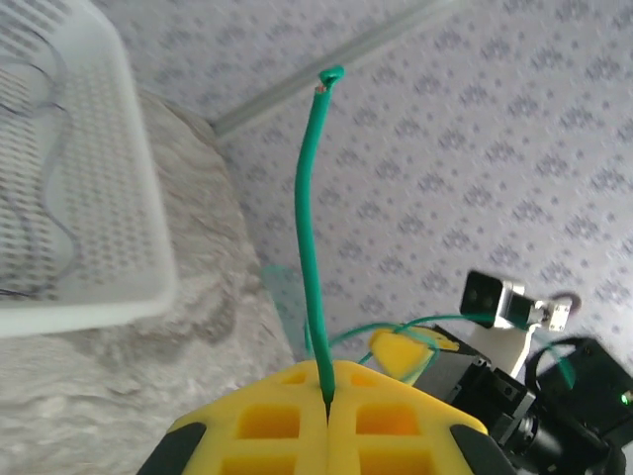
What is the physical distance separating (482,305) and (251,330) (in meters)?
0.43

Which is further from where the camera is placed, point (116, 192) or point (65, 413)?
point (116, 192)

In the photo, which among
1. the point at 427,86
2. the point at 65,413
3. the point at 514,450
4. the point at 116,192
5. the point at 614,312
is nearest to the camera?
the point at 514,450

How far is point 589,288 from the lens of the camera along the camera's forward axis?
2.118 ft

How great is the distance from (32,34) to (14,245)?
0.23 metres

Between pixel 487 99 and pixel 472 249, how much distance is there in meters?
0.27

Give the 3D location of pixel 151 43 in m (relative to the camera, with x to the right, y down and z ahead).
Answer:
(-0.253, -0.291, 0.574)

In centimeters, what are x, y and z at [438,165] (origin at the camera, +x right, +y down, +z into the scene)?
(21.9, -13.5, 72.5)

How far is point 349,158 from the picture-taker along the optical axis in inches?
30.71

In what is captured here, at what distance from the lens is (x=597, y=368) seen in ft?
0.97

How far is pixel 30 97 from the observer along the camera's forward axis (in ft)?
1.36

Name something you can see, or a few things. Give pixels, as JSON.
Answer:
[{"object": "teal-green cable", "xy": [309, 227]}]

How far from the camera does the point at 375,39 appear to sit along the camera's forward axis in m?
0.74

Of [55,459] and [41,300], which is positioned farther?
[41,300]

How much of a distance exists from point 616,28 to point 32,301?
893 mm

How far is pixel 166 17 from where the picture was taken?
1.768 feet

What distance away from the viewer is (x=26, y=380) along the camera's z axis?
31.5cm

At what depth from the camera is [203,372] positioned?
1.649 ft
